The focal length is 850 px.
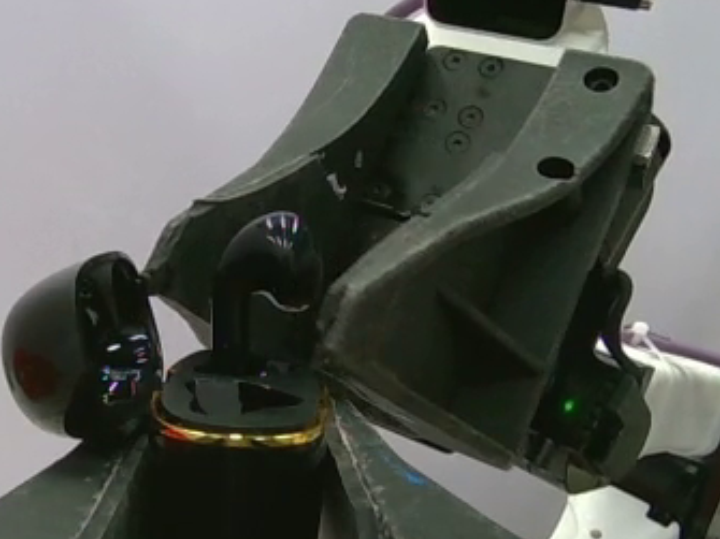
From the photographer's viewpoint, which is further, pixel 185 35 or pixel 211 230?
pixel 185 35

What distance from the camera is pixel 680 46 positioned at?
69.0 centimetres

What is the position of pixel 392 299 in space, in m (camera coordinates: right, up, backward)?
(0.005, -0.005, -0.142)

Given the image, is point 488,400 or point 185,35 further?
point 185,35

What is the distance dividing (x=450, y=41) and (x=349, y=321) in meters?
0.138

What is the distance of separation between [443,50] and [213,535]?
0.161 metres

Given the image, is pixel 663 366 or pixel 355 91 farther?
pixel 663 366

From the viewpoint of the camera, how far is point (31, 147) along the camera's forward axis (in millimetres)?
644

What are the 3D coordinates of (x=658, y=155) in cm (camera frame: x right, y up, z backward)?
(8.2, 3.1, -24.7)

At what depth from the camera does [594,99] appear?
0.201m

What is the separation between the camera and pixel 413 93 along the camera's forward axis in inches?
9.09

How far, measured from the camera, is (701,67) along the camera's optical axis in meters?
0.694

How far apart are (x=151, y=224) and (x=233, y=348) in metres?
0.556

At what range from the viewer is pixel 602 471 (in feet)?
1.070

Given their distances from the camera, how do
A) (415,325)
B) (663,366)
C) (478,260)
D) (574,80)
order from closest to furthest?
(415,325), (478,260), (574,80), (663,366)

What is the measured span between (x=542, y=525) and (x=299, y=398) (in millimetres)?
671

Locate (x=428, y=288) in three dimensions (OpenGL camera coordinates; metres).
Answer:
(0.012, -0.004, -0.155)

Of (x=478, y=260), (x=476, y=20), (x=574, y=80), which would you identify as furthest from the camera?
(x=476, y=20)

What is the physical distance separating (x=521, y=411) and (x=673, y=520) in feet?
1.282

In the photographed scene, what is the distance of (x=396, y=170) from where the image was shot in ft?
0.735

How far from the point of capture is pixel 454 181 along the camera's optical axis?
22.0 cm

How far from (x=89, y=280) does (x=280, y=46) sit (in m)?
0.571

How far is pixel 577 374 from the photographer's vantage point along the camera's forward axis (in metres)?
0.306
